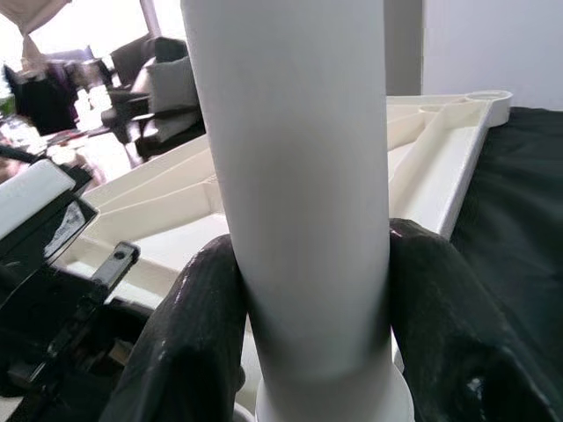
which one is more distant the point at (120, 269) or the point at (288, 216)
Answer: The point at (120, 269).
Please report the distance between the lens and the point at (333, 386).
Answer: ~0.076 m.
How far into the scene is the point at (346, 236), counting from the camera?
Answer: ~0.066 m.
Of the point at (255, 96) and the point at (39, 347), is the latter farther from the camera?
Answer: Yes.
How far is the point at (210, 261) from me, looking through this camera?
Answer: ~0.074 m.
